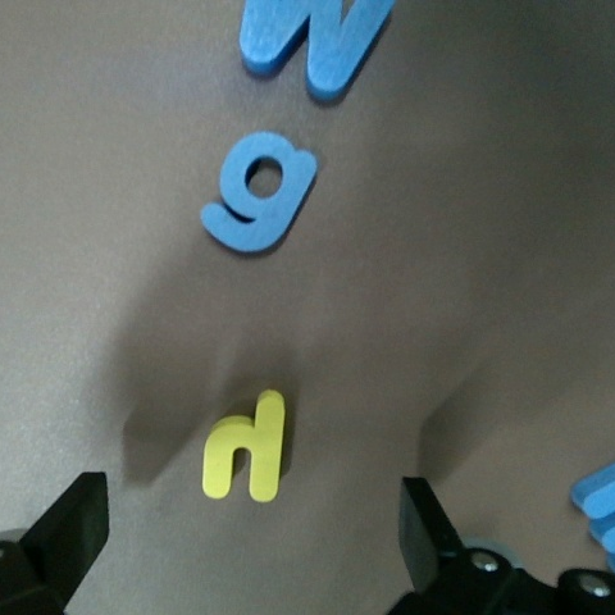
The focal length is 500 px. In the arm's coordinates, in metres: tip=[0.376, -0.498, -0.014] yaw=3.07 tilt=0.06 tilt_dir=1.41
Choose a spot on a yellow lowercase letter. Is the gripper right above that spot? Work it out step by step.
Yellow lowercase letter: at (246, 446)
Spot straight below the gripper: (254, 500)
Error right in the picture ≈ -0.001 m
Error up in the picture ≈ 0.025 m
Picture right, in the arm's axes = (cos(yaw), sin(yaw)) = (cos(3.07), sin(3.07)) = (-0.997, 0.072)
Picture up, in the arm's axes = (-sin(yaw), cos(yaw)) = (-0.072, -0.997)
Move = error right · picture right + error up · picture up = -0.001 · (-0.997, 0.072) + 0.025 · (-0.072, -0.997) = (-0.001, -0.025) m
Target = tip + move = (0.376, -0.498) + (-0.001, -0.025) = (0.375, -0.523) m
Length of the move = √((-0.001)² + (-0.025)²) = 0.025 m
Lined up (within 0.02 m)? 0.025 ≥ 0.02, so no
